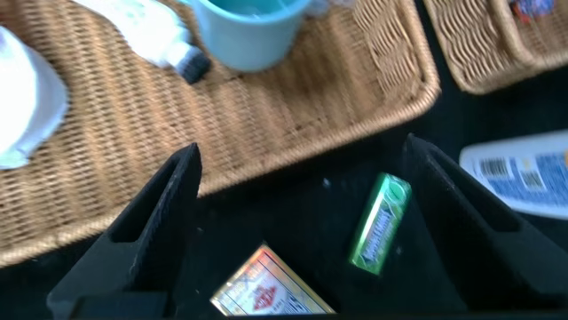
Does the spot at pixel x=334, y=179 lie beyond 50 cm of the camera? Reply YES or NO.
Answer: NO.
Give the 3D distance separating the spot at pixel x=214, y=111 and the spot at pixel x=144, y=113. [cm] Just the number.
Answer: 5.8
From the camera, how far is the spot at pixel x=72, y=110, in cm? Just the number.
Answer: 23.1
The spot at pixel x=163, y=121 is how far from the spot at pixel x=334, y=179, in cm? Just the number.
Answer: 15.5
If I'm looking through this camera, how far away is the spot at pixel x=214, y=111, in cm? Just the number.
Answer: 24.5
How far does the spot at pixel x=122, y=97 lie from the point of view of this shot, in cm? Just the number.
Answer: 23.7
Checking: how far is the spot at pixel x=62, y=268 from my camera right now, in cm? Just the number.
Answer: 23.0
